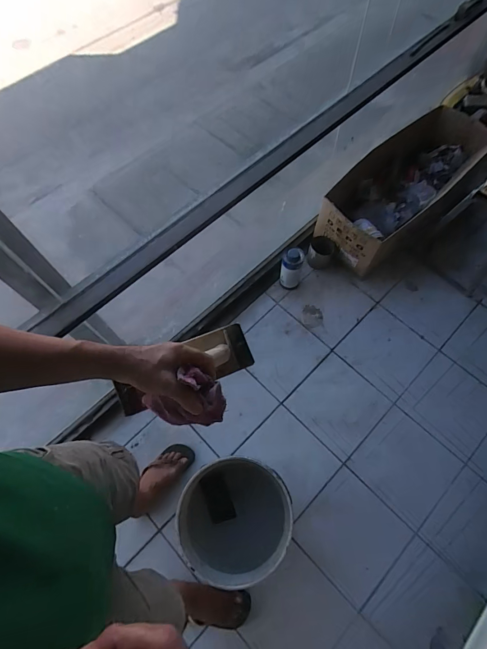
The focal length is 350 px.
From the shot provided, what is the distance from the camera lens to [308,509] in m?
1.204

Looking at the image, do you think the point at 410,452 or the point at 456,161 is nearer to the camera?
the point at 410,452

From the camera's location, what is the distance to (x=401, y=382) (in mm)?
1379

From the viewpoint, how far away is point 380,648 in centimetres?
104.5

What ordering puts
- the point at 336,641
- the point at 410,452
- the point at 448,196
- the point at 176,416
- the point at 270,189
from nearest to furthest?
1. the point at 176,416
2. the point at 336,641
3. the point at 410,452
4. the point at 448,196
5. the point at 270,189

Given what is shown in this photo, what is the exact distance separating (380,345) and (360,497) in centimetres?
58.2

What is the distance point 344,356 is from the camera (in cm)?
142.0

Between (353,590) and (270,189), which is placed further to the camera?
(270,189)

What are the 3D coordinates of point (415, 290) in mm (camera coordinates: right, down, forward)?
(726, -142, 1494)

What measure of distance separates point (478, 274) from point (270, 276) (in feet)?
3.049

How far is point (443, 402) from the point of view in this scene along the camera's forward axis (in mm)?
1335

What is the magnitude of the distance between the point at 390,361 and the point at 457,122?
1142 millimetres

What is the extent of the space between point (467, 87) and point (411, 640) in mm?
2401

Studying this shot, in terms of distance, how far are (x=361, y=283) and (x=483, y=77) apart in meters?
1.322

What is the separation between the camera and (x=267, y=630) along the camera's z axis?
109.2cm

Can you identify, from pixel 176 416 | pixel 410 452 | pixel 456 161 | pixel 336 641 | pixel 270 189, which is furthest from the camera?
pixel 270 189

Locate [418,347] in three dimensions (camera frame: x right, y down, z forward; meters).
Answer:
(0.712, 0.093, 1.437)

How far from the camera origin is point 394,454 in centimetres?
126.0

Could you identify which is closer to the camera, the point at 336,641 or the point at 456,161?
the point at 336,641

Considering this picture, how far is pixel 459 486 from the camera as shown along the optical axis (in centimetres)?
120.6

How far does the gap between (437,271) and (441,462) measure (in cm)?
84.1

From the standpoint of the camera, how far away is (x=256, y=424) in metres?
1.329

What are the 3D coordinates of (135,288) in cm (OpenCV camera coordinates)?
(-70.6, -23.5, 232.2)
